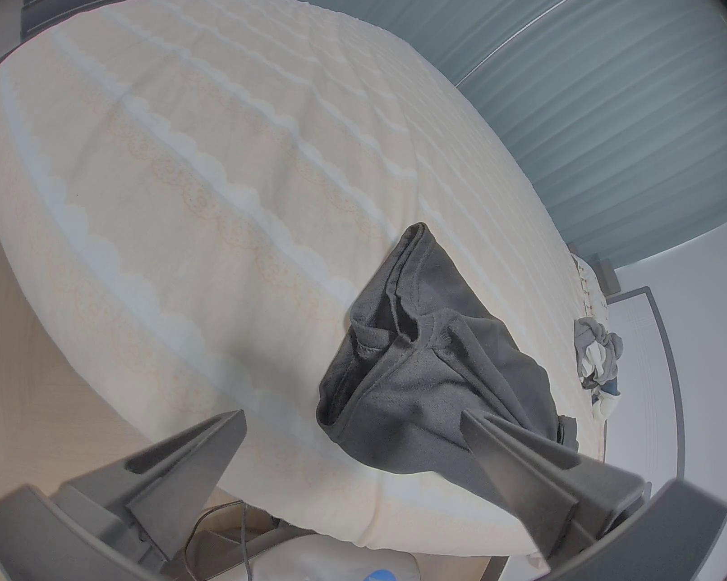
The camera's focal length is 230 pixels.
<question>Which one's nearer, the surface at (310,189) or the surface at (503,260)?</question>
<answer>the surface at (310,189)</answer>
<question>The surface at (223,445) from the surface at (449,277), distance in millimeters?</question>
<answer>around 182 mm</answer>
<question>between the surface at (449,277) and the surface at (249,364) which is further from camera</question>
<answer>the surface at (449,277)</answer>
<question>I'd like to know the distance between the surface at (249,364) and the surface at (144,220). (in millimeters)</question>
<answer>around 91 mm</answer>
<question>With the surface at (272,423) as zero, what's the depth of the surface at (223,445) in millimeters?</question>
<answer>around -31 mm</answer>
